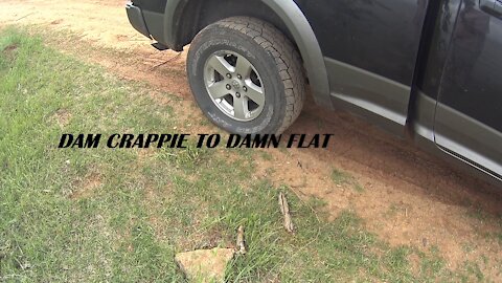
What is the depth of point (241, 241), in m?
2.730
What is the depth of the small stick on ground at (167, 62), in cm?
441.0
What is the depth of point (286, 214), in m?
2.889
